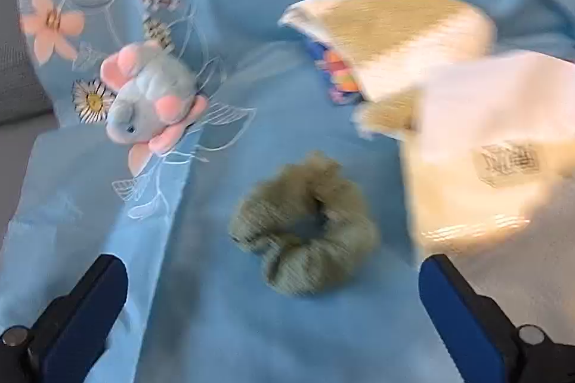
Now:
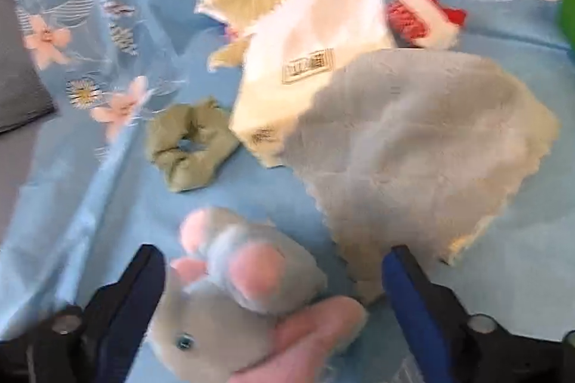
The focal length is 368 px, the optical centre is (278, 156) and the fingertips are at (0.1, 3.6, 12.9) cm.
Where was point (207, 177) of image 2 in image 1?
[341, 282]
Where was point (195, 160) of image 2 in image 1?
[325, 257]
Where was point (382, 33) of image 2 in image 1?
out of view
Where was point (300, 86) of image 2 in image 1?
[506, 191]
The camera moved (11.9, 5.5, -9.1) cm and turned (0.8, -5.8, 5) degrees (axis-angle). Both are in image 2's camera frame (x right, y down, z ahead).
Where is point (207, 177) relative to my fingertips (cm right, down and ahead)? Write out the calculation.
Same point in image 1: (341, 282)
Lens distortion: small
Corrected for the turn = (341, 282) rotated by (-0.8, 5.8, -5) degrees = (392, 283)
Parallax in x = 392 - 207 = 185 px
Pixels from centre = 392 - 278 = 114 px
Depth = (focal length * move right - pixels from centre * move ahead) / parallax = (368 * 11.9 - 114 * (-9.1)) / 185 = (4379.2 - (-1037.4)) / 185 = 5416.6 / 185 = 29.3 cm
Right of the camera = (x - centre x) * depth / focal length = (207 - 278) * 29.3 / 368 = -5.7 cm
Down from the camera = (y - centre y) * depth / focal length = (177 - 156) * 29.3 / 368 = 1.7 cm
Offset = (right, down, depth) - fingertips = (-5.7, 1.7, 29.3) - (0.1, 3.6, 12.9) = (-5.8, -1.9, 16.4) cm
Between the fingers? no
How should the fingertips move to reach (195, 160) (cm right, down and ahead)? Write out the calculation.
Same point in image 1: (325, 257)
Lens distortion: small
Corrected for the turn = (325, 257) rotated by (-0.8, 5.8, -5) degrees = (373, 258)
Parallax in x = 373 - 195 = 178 px
Pixels from centre = 373 - 278 = 95 px
Depth = (focal length * move right - pixels from centre * move ahead) / parallax = (368 * 11.9 - 95 * (-9.1)) / 178 = (4379.2 - (-864.5)) / 178 = 5243.7 / 178 = 29.5 cm
Right of the camera ~ -6.8 cm
Down from the camera ~ 0.3 cm
Offset = (right, down, depth) - fingertips = (-6.8, 0.3, 29.5) - (0.1, 3.6, 12.9) = (-6.9, -3.3, 16.6) cm
Between the fingers? no
